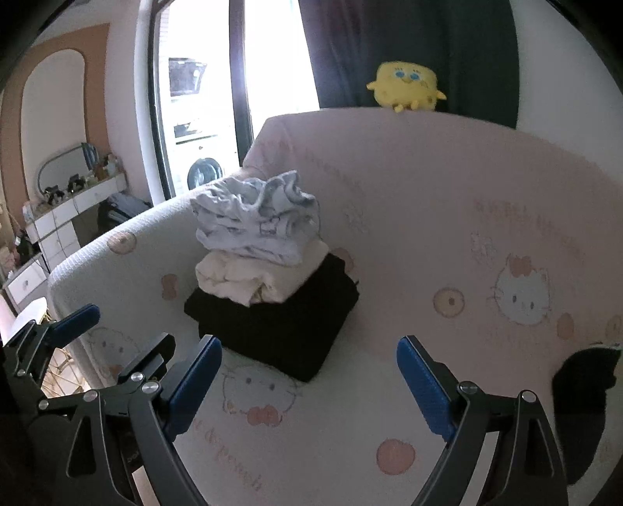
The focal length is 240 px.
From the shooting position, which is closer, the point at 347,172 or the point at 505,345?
the point at 505,345

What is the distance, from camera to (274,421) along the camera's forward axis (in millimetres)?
280

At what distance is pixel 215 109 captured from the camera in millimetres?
1898

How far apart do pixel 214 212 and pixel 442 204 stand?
1.469 feet

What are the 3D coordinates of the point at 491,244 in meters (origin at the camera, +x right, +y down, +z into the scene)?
(0.388, -0.046, 0.404)

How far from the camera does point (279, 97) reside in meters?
0.85

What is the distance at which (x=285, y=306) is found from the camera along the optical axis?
0.34 metres

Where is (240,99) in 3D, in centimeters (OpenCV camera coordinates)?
(-30.2, -72.3, 82.8)

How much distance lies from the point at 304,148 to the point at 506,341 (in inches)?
26.50

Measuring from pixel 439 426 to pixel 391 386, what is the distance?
309 mm

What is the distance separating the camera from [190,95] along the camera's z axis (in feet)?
5.28

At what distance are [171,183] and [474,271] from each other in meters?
1.82

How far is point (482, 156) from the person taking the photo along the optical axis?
38.6 cm

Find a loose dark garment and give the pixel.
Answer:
(584, 382)

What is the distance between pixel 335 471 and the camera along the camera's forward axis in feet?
0.74

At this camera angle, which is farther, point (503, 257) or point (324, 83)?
point (324, 83)

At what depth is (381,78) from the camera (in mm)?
460

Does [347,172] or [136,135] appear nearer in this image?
[347,172]
